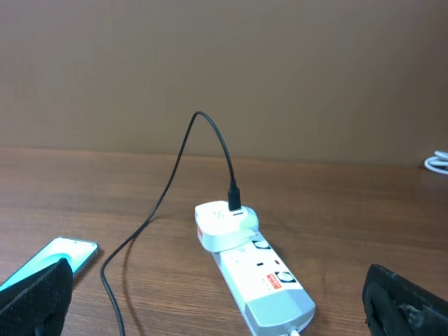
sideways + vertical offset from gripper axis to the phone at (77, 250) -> left by 0.176 m, then down by 0.176 m
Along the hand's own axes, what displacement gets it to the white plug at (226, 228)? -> right by 0.007 m, then down by 0.130 m, then forward by 0.206 m
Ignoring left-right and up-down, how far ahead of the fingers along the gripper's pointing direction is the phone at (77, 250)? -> 0.222 m
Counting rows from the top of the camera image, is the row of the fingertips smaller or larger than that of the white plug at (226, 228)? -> larger
